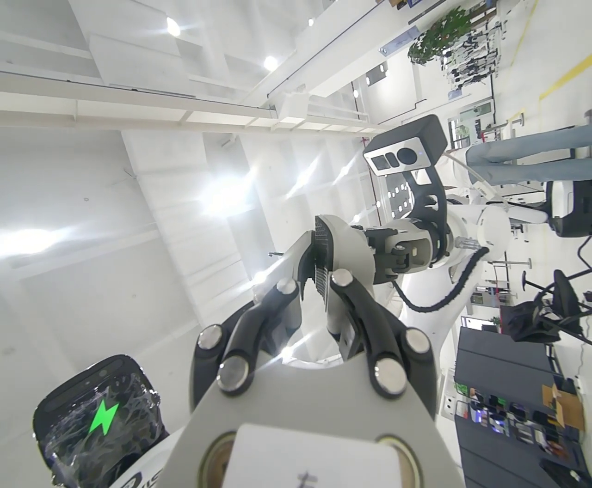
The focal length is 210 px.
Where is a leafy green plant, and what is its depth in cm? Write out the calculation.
Location: (453, 26)
Endpoints: (431, 26), (448, 47)
Size in pixels = √((448 - 431)² + (47 - 26)²) = 27 px
Real size ≈ 54.4 cm
Depth = focal length × real size / size in pixels = 210 × 54.4 / 27 = 423.1 cm
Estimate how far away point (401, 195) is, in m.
7.046
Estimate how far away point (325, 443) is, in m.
0.047
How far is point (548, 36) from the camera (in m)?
2.557
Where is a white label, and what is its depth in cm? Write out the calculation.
Location: (268, 456)
Endpoints: (231, 456), (397, 456)
Size in pixels = 397 - 231 = 166 px
Real size ≈ 3.7 cm
Depth = focal length × real size / size in pixels = 210 × 3.7 / 166 = 4.7 cm
